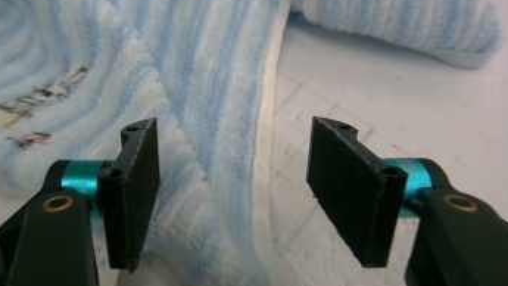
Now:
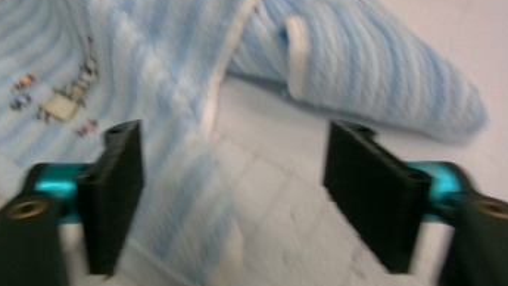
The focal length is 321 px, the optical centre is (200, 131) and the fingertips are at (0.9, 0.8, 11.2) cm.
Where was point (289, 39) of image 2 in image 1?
out of view
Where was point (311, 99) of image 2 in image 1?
[325, 23]
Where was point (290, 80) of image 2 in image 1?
[305, 6]
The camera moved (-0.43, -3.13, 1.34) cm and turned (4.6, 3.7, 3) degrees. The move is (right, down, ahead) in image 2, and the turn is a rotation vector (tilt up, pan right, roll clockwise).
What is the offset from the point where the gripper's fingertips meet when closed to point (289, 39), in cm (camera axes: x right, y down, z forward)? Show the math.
In image 1: out of view, so can't triangulate
Depth by eye ≈ 15.4 cm
Right of the camera = (x − centre x) × depth / focal length = (289 − 200) × 15.4 / 321 = 4.3 cm
Down from the camera = (y − centre y) × depth / focal length = (39 − 131) × 15.4 / 321 = -4.4 cm
Offset = (right, down, depth) − fingertips = (4.3, -4.4, 15.4) − (0.9, 0.8, 11.2) = (3.4, -5.2, 4.2) cm
Between the fingers? no
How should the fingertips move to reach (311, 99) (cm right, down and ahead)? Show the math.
In image 1: (325, 23)
Lens distortion: small
Without the rotation = (325, 23) rotated by (-4.6, -3.7, -3) degrees = (294, 47)
Shift in y = 47 − 99 = -52 px
Pixels from centre = 47 − 131 = -84 px
Depth = (focal length × move down − pixels from centre × move ahead) / shift = (321 × (-3.13) − (-84) × 1.34) / (-52) = (-1004.73 − (-112.56)) / (-52) = -892.17 / (-52) = 17.2 cm
Right of the camera = (x − centre x) × depth / focal length = (311 − 200) × 17.2 / 321 = 5.9 cm
Down from the camera = (y − centre y) × depth / focal length = (99 − 131) × 17.2 / 321 = -1.7 cm
Offset = (right, down, depth) − fingertips = (5.9, -1.7, 17.2) − (0.9, 0.8, 11.2) = (5.0, -2.5, 6.0) cm
Between the fingers? no
